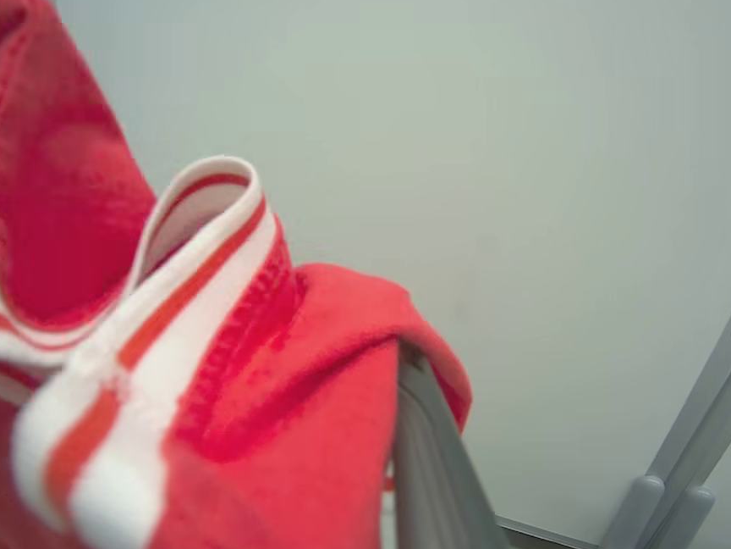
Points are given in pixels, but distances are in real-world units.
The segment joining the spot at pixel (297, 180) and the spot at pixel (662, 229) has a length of 0.458 meters.
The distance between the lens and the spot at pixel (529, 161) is 0.496 meters.
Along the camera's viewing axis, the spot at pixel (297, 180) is 0.568 meters out.
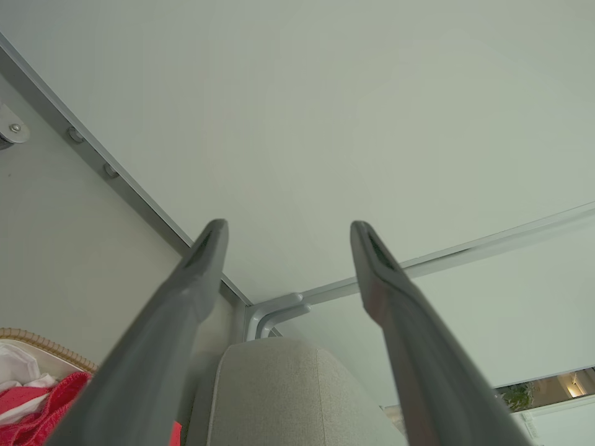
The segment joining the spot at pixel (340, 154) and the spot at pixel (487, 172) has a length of 0.328 meters.
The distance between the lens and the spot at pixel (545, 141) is 0.612 meters.
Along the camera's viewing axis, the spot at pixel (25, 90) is 0.537 meters out.
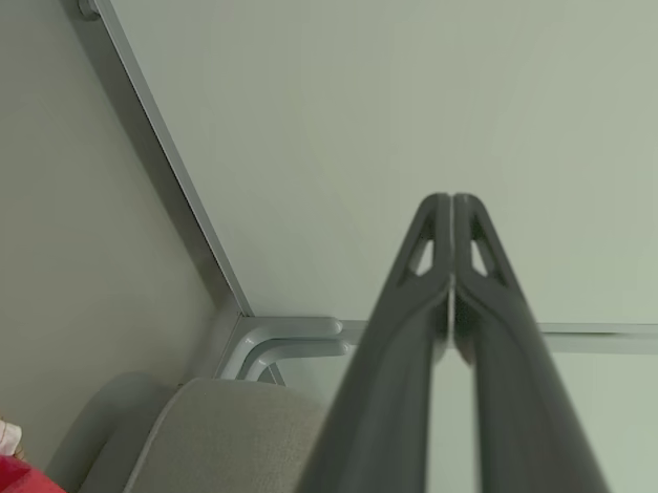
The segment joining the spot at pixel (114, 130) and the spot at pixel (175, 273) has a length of 0.248 meters.
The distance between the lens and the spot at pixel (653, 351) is 0.758 meters.
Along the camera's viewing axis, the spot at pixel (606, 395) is 0.857 meters out.
